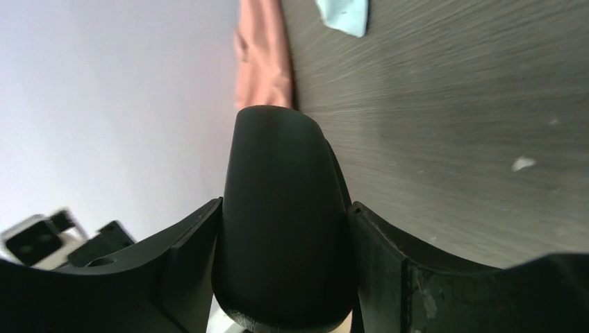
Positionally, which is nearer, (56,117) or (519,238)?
(519,238)

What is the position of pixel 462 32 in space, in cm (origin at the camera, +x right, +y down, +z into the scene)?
(9.9, -8.0, 17.2)

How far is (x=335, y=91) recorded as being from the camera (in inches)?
13.58

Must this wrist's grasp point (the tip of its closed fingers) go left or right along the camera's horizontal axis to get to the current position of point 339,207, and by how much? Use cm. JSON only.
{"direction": "right", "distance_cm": 2.5}

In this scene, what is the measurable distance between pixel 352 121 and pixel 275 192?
0.723ft

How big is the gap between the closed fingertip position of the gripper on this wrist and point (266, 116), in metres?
0.047

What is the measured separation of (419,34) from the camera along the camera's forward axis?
0.668 feet

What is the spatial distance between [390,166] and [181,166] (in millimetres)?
589

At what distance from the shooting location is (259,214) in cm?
11.9

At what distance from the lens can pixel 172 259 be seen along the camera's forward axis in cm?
8.3

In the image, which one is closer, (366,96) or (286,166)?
(286,166)

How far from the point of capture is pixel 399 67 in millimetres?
231

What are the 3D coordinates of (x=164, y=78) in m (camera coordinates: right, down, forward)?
(-0.292, -0.212, 0.693)

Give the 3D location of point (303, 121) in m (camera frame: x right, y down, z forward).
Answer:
(0.007, -0.025, 0.158)

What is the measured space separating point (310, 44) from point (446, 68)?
0.225 metres

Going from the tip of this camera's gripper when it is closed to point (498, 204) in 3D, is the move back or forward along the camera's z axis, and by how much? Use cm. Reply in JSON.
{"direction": "forward", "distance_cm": 2.8}

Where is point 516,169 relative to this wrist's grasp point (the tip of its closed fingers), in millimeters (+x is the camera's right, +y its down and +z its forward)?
(126, -18, 12)

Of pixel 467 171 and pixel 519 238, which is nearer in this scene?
pixel 519 238

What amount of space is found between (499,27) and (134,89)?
0.708 m

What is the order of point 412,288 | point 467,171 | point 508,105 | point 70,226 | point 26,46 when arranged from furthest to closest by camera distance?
point 26,46 > point 70,226 > point 467,171 > point 508,105 > point 412,288

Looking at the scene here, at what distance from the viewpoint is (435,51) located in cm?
19.4

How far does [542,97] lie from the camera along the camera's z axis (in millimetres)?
141

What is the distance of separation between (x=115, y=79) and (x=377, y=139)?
627 millimetres

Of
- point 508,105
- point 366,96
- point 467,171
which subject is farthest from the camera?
point 366,96

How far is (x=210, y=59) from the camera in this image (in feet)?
2.346

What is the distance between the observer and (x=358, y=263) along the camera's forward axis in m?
0.122

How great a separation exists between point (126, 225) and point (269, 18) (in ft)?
1.933
